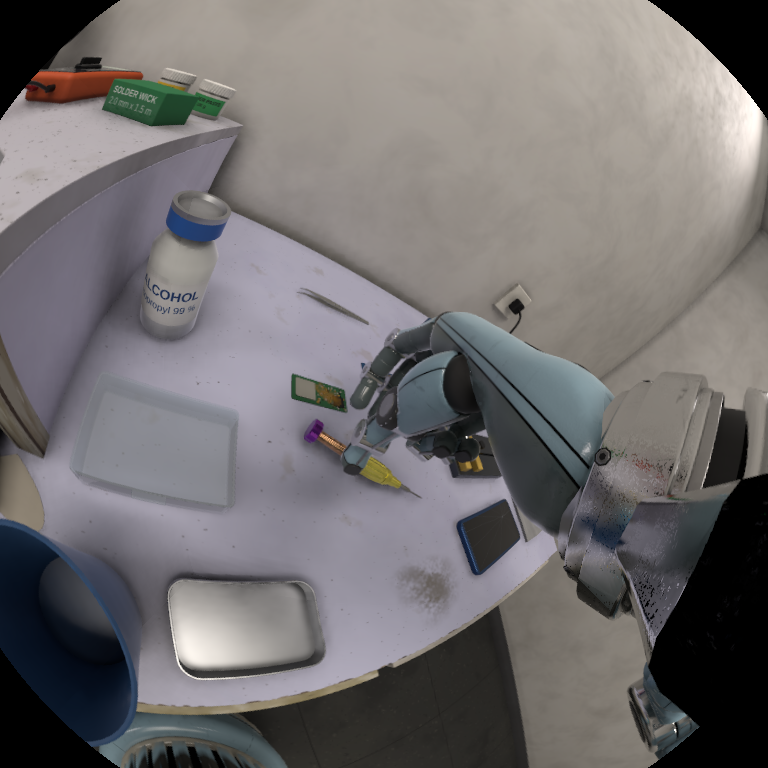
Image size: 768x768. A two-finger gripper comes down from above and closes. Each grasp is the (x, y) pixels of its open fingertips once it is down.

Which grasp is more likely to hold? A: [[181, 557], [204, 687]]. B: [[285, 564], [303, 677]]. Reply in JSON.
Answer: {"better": "B", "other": "blocked"}

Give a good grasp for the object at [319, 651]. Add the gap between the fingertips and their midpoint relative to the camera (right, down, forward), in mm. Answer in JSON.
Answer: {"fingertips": [[237, 563], [259, 687]], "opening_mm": 83, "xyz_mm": [-79, 139, 103]}

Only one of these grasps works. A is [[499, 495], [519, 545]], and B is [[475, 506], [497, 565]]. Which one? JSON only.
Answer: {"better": "B", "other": "off_balance"}

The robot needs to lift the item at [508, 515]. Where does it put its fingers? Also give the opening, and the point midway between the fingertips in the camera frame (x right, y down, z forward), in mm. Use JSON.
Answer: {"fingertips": [[479, 502], [502, 562]], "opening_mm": 90, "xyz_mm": [139, 193, 310]}

